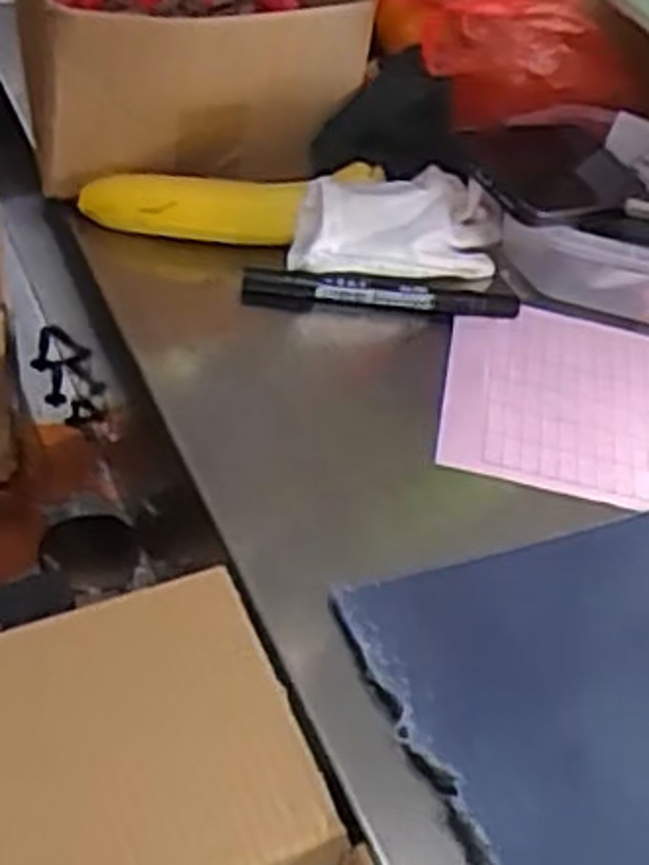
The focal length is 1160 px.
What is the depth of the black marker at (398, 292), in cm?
70.4
